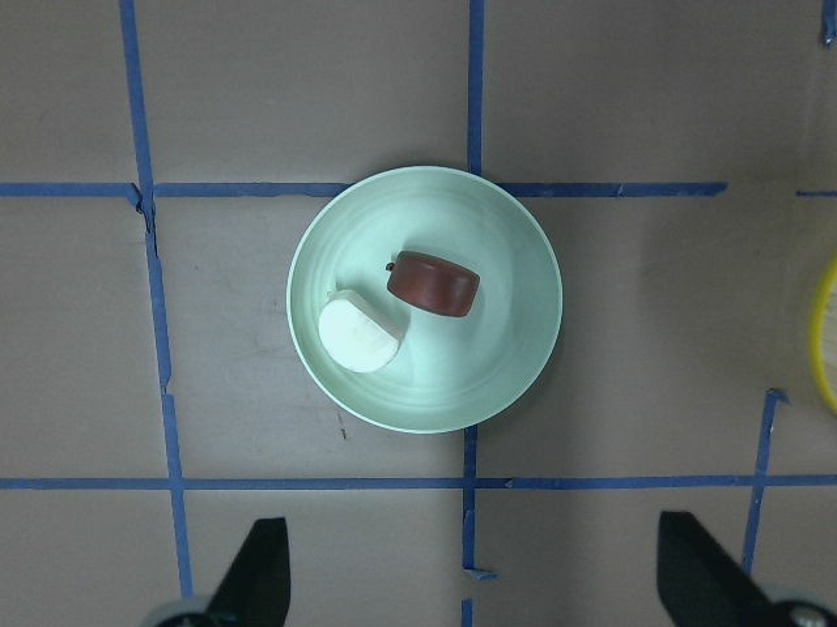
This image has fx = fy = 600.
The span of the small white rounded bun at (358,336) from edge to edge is 61 millimetres.
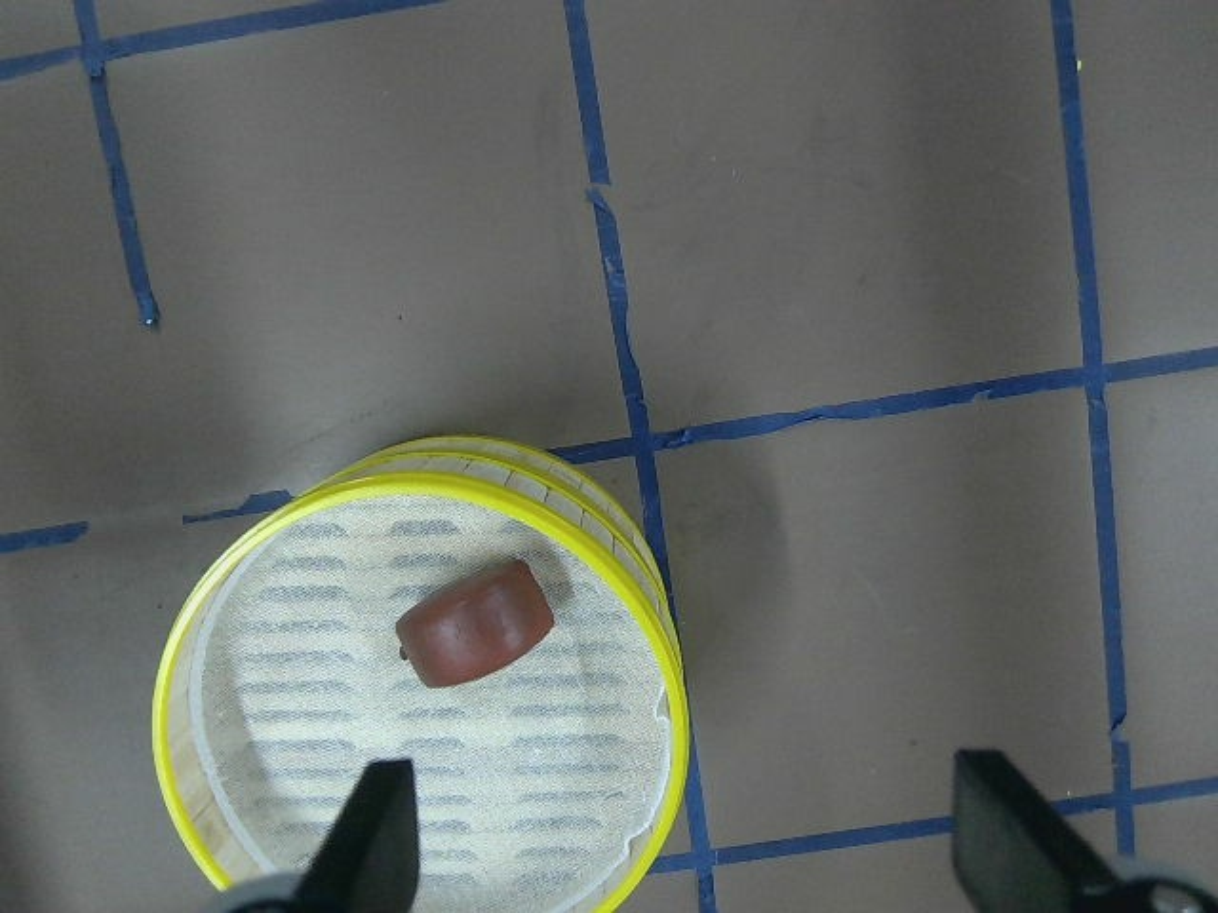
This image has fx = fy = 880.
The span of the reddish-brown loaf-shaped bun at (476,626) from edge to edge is 40 millimetres.
